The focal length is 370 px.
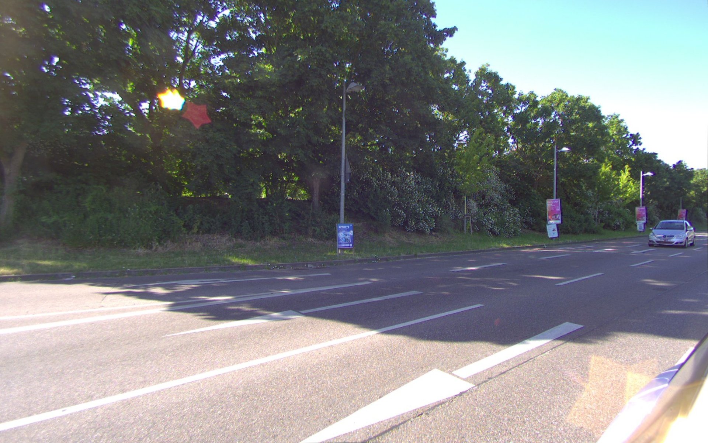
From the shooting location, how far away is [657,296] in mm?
7284

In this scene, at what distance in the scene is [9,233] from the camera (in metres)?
11.0

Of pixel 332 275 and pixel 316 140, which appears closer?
pixel 332 275

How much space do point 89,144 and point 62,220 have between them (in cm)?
455

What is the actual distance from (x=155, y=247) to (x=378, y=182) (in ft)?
42.7

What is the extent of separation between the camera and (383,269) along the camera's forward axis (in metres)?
10.9

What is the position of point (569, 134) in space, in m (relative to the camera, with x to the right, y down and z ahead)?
(17.11, -6.18, 28.43)

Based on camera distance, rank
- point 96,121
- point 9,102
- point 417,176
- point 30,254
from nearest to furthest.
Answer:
point 9,102
point 30,254
point 96,121
point 417,176

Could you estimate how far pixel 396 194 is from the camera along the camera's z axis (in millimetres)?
20273

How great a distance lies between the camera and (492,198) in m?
26.3

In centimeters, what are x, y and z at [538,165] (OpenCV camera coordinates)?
(1742, -460, 3373)

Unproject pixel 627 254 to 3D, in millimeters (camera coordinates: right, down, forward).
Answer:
(12158, 1547, 15993)

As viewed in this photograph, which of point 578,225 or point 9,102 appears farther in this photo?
point 578,225

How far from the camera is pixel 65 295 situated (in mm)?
6961

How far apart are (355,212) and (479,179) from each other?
11.5 meters

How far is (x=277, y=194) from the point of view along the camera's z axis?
55.0ft

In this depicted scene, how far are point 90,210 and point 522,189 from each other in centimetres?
2847

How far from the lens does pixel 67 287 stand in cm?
774

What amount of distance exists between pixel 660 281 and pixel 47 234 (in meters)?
17.1

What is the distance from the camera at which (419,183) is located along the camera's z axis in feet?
80.2

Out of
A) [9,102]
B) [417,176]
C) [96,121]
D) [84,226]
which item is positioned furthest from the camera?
[417,176]

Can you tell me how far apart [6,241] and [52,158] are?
16.0 ft

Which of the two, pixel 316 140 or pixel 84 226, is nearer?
pixel 84 226
